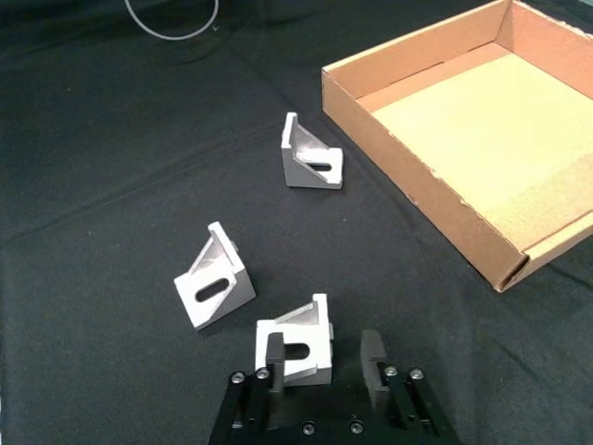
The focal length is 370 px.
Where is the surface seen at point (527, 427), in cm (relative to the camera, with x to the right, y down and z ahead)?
(11.3, 10.0, 17.6)

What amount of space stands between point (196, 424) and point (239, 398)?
0.078 m

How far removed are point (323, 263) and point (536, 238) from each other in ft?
0.451

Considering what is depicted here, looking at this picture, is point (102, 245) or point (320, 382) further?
point (102, 245)

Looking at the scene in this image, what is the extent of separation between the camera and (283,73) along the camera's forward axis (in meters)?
0.350

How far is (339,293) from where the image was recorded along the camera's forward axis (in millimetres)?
220

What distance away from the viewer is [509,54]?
344mm

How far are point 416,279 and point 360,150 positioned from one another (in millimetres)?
113

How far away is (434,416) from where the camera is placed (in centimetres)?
11.8

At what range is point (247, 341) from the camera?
207 millimetres

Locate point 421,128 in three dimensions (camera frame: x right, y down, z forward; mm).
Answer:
(101, -77, 295)

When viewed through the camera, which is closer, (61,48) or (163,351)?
(163,351)

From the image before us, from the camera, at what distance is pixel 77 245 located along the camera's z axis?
252 mm

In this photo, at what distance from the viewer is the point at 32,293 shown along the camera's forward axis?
0.763 feet

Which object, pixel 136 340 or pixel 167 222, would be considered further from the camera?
pixel 167 222

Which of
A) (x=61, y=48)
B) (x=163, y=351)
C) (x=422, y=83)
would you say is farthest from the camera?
(x=61, y=48)

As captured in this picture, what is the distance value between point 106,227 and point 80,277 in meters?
0.039

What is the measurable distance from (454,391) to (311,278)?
0.098 metres

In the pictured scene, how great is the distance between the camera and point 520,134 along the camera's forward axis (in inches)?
11.21

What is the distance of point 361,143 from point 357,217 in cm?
6.6

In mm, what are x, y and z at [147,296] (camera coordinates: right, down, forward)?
(-92, 46, 227)

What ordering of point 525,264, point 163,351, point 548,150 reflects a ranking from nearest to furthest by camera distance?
point 525,264, point 163,351, point 548,150

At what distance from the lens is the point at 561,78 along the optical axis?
0.316 metres
